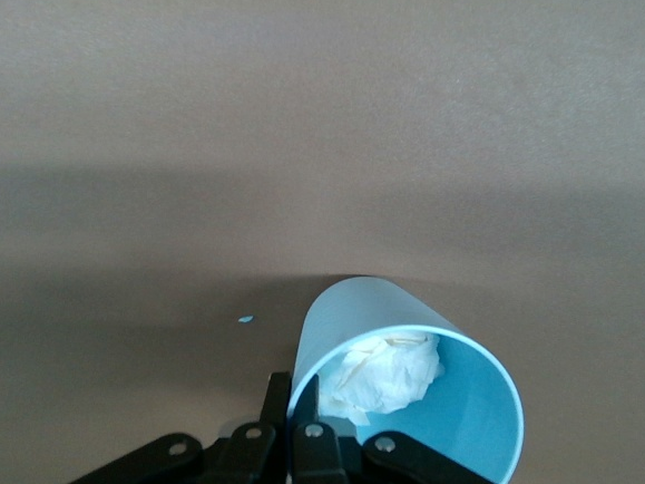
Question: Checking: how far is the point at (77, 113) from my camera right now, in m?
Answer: 0.189 meters

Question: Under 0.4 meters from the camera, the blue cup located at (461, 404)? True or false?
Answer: true

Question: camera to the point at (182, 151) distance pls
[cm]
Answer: 19.2 centimeters

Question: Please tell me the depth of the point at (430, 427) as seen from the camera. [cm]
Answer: 17.3 centimeters

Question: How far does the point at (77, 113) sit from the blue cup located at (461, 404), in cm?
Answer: 20.2 centimeters

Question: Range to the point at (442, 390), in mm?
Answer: 177 millimeters

